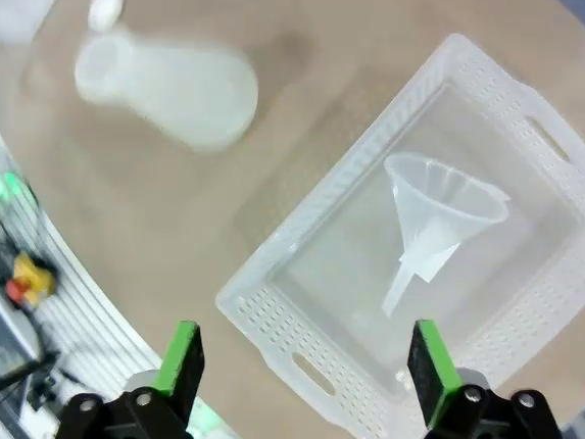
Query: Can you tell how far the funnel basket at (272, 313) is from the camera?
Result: ~328 millimetres
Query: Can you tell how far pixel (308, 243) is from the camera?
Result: ~347 millimetres
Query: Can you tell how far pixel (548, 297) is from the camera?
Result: ~259 millimetres
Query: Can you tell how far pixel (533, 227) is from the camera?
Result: ~290 millimetres
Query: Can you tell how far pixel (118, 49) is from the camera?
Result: ~194 millimetres
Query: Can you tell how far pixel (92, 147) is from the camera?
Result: ~407 millimetres
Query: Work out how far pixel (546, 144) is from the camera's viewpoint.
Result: ~250 millimetres
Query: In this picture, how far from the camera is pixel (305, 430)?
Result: ~371 millimetres
